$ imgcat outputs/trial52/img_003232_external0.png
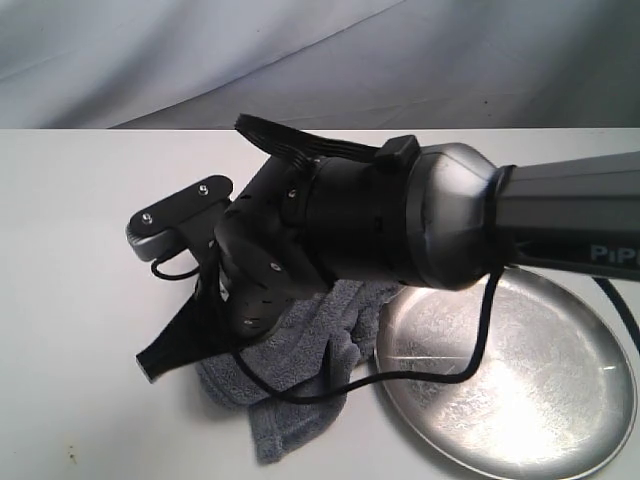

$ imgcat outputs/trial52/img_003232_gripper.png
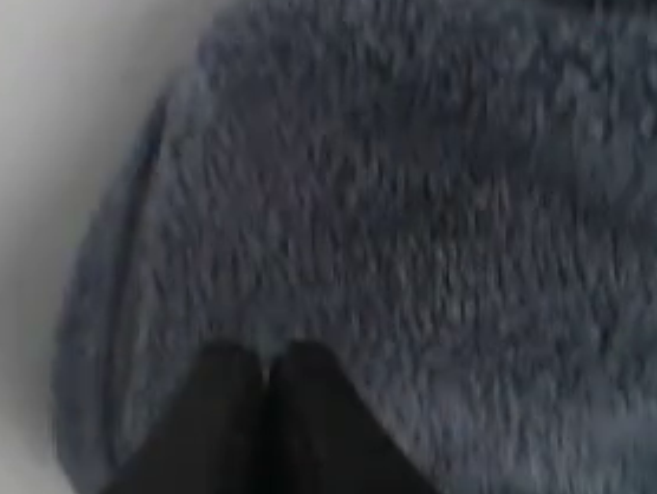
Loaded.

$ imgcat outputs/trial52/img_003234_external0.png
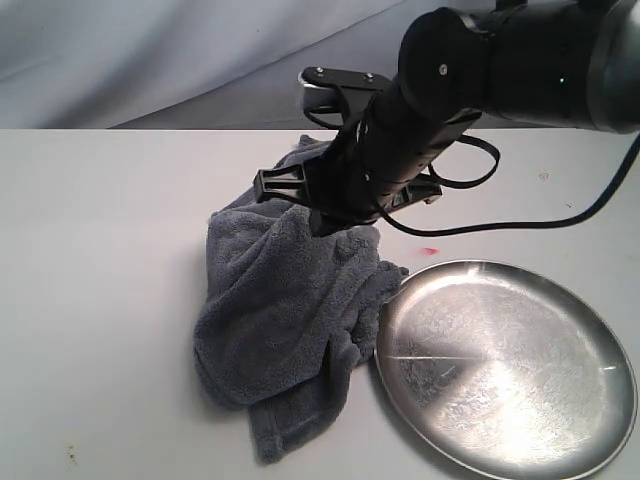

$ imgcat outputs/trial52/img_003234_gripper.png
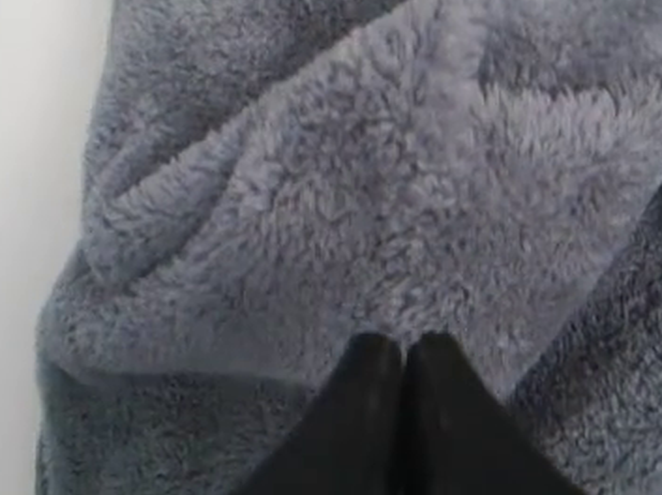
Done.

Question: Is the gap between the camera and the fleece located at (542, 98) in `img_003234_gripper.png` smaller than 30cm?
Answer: yep

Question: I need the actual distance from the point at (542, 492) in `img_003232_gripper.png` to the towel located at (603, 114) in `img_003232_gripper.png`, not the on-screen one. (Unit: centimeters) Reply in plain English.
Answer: Estimated: 5.8cm.

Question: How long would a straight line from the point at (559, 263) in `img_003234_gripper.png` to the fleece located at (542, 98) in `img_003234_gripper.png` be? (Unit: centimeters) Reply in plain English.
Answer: About 3.3cm, straight-line.

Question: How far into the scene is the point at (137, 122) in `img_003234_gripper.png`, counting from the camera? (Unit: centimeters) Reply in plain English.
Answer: It's 20.9cm away.

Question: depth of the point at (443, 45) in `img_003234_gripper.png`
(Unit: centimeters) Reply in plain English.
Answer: 14.0cm.

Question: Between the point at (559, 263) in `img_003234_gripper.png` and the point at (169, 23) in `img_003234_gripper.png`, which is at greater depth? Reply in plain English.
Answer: the point at (169, 23) in `img_003234_gripper.png`

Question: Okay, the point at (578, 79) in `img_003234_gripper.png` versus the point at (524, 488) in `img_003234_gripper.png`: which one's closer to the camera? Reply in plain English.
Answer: The nearer one is the point at (524, 488) in `img_003234_gripper.png`.

